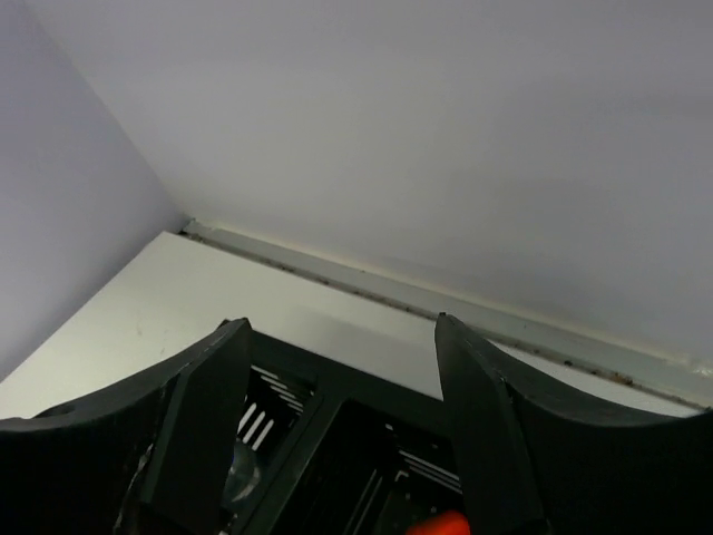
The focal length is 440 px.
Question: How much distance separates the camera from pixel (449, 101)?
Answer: 26.2cm or so.

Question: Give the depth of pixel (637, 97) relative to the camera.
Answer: Around 20.3cm.

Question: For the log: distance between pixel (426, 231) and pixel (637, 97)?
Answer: 18.6cm or so.

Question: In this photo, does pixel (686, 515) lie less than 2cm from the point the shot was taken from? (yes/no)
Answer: No

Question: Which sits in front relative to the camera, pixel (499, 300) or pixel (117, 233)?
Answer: Pixel (499, 300) is closer to the camera.

